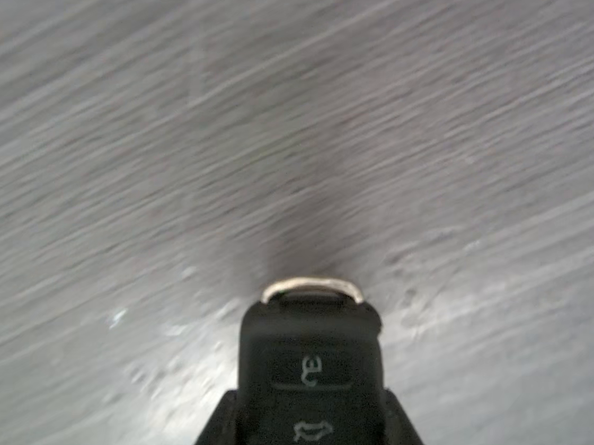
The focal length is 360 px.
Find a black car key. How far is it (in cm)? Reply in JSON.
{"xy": [311, 373], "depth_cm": 7.5}
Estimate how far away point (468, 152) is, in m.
0.109
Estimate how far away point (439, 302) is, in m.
0.120
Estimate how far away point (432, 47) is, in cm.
10.2
